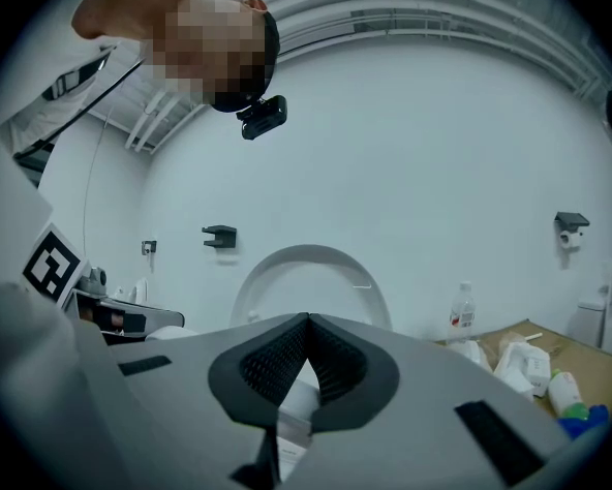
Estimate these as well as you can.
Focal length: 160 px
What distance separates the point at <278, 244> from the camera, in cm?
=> 64.3 cm
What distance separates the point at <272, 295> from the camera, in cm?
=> 35.5 cm
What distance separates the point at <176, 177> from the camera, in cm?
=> 113.2 cm
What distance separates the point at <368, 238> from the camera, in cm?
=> 51.0 cm
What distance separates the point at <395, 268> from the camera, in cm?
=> 46.5 cm
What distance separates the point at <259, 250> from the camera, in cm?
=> 67.7 cm
